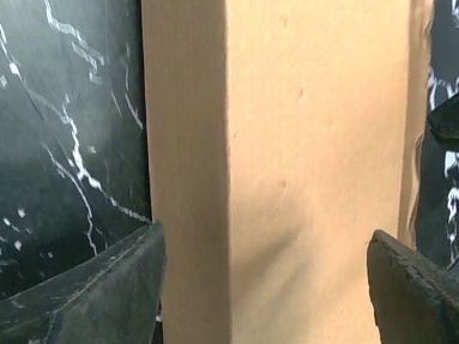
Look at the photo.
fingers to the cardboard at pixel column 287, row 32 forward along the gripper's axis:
5 centimetres
